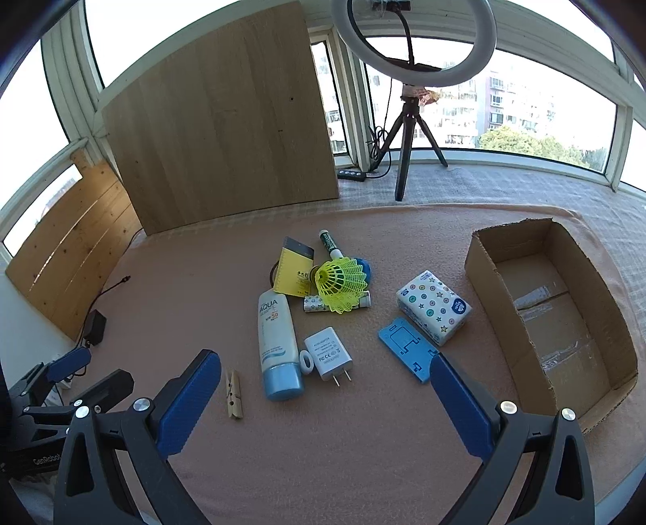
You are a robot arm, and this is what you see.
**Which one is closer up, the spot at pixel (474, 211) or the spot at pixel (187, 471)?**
the spot at pixel (187, 471)

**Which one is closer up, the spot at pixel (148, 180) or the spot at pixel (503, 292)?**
the spot at pixel (503, 292)

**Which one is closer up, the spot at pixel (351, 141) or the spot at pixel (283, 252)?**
the spot at pixel (283, 252)

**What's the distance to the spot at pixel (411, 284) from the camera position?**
approximately 271 mm

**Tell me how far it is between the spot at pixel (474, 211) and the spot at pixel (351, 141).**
approximately 298 mm

